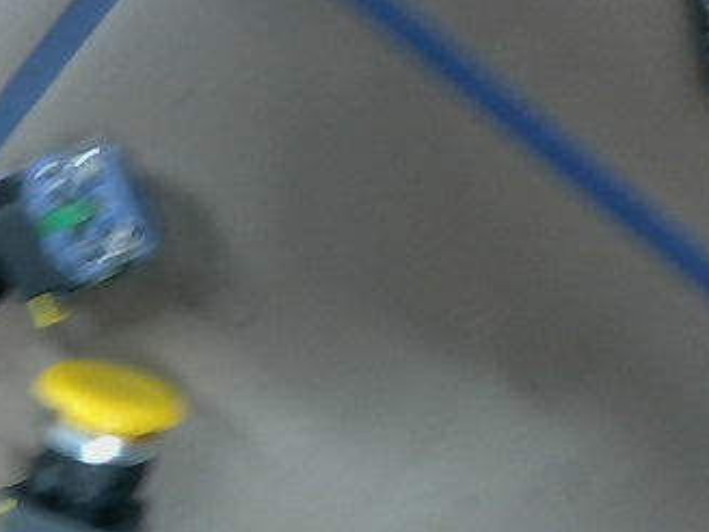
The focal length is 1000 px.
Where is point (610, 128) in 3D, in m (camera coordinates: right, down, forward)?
(0.070, -0.037, 0.281)

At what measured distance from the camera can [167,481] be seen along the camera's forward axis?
289 millimetres

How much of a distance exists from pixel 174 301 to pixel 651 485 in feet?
0.477

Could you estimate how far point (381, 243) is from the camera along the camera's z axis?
285 millimetres

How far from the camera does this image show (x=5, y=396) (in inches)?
11.45

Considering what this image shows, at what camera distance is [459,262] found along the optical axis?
11.20 inches

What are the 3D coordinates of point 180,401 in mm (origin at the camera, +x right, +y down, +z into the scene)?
(-50, 39, 286)

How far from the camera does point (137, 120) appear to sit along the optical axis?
0.944 ft

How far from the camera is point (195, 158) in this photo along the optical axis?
287 mm

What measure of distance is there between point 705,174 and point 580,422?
76 millimetres

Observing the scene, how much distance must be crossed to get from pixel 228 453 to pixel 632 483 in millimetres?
116

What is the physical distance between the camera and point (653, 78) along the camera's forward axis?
0.280 meters

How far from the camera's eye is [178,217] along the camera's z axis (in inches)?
11.33

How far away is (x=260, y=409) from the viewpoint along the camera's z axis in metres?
0.288

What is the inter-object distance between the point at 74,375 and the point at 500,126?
0.138m

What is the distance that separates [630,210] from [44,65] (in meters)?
0.170

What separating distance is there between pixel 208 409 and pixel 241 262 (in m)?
0.044

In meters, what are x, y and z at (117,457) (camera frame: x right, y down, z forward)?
(-0.066, 0.053, 0.272)
